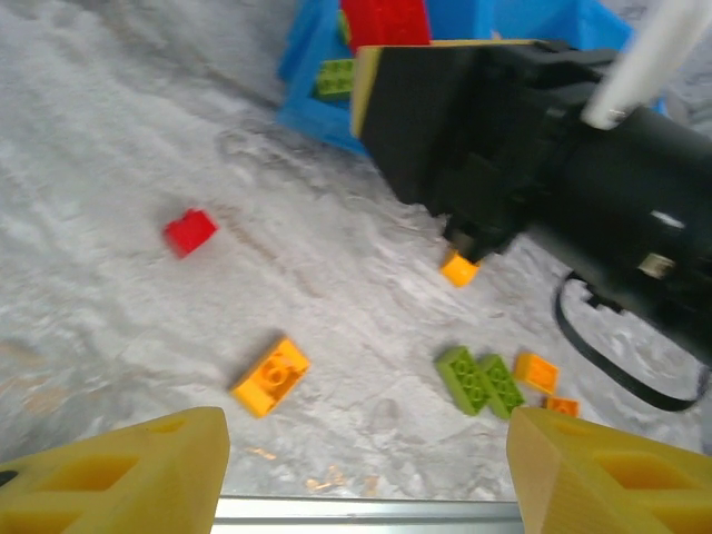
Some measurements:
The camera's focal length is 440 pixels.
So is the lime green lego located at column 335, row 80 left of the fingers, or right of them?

Going by the photo, left.

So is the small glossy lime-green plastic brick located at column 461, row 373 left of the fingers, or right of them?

Going by the photo, right.

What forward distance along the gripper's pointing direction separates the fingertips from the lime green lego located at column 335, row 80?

371 millimetres in the pointing direction.

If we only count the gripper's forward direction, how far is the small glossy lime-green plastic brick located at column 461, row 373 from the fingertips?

About 277 millimetres, forward only.

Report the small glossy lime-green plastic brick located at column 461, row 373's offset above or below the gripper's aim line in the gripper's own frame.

Go 209 millimetres down.

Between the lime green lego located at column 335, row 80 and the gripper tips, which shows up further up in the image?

In the image, the lime green lego located at column 335, row 80 appears further up.

